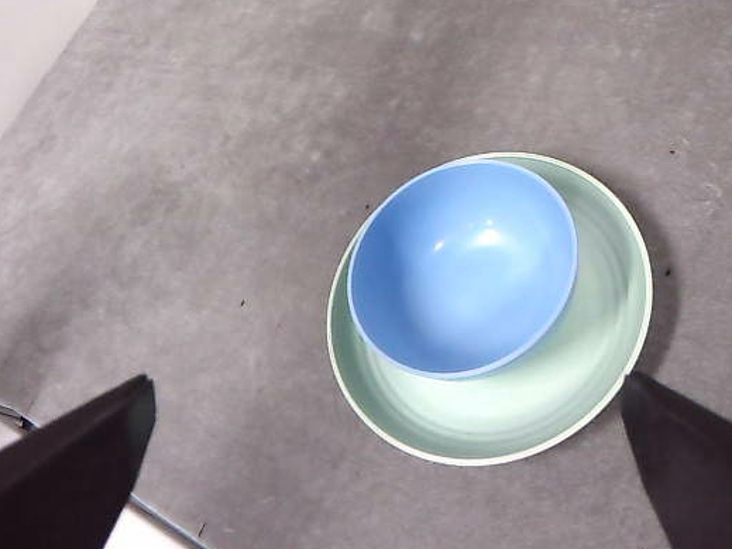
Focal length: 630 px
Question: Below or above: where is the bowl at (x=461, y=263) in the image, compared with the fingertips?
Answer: above

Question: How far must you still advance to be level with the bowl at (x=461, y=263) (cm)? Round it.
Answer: 28 centimetres

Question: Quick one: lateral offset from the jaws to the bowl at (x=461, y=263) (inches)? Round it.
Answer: right: 2 inches

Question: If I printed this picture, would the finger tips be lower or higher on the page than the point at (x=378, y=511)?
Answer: higher

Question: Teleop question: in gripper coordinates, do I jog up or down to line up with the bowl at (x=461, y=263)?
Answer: down

